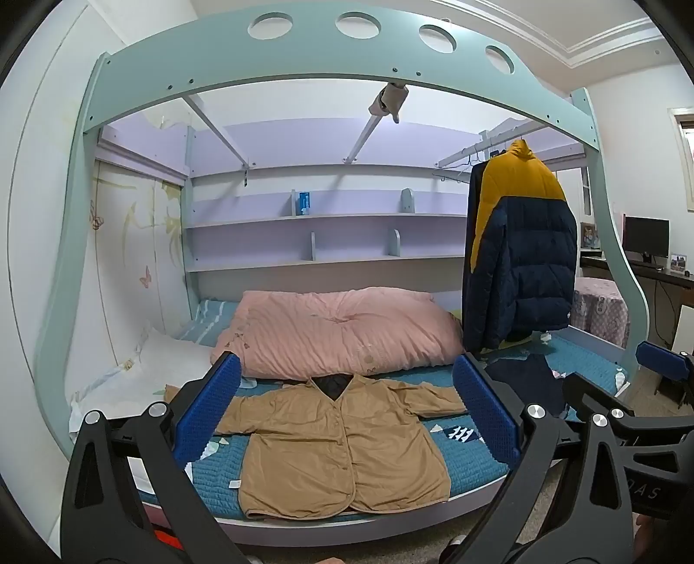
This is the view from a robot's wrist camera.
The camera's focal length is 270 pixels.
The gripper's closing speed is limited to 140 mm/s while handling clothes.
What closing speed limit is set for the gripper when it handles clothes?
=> 140 mm/s
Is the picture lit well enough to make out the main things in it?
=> Yes, the scene is bright enough to see the main things clearly.
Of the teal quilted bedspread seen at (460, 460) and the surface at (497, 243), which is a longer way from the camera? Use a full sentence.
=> Ranking the teal quilted bedspread seen at (460, 460) and the surface at (497, 243) by depth, the farther comes out as the surface at (497, 243).
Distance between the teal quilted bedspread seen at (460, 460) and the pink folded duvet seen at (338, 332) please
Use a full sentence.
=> distance from the teal quilted bedspread seen at (460, 460) to the pink folded duvet seen at (338, 332) is roughly 59.1 cm
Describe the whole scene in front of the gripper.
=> A bed with a pale green and lilac frame has a tan jacket spread out on it, with a pink folded quilt behind. A navy and yellow puffer jacket hangs from a rail on the right, and shelves run along the back. Beyond the bed on the right, a monitor stands on a desk.
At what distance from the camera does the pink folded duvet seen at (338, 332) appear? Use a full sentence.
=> From the viewpoint of this photo, the pink folded duvet seen at (338, 332) is 93.7 cm away.
